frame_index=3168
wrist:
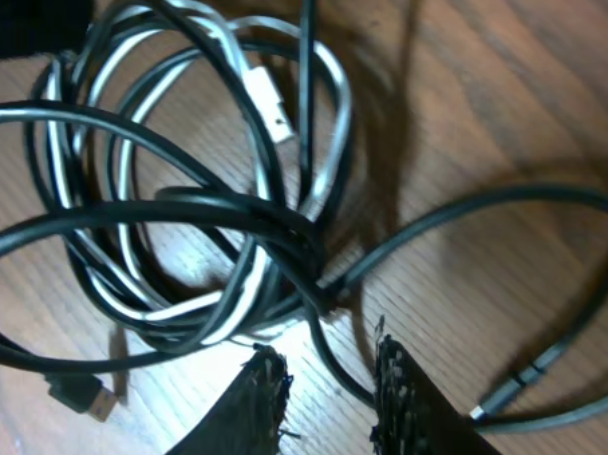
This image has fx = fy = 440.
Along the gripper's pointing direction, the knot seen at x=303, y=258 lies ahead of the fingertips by 4 cm.
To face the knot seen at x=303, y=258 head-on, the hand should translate 0 cm left and 1 cm up.
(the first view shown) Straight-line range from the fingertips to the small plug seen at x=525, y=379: 9 cm.
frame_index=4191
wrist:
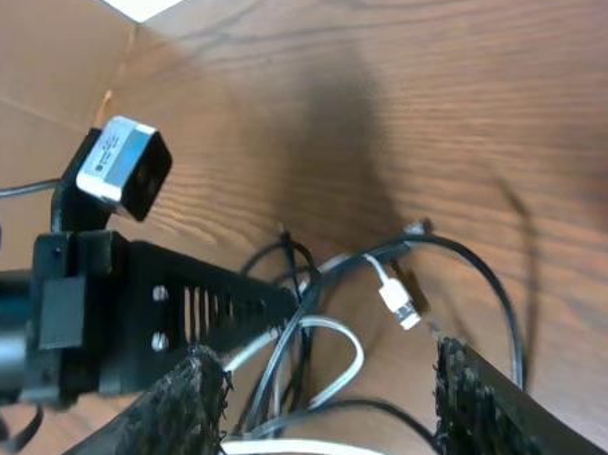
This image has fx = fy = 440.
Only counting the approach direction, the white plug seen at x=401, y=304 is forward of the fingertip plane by 14 cm.
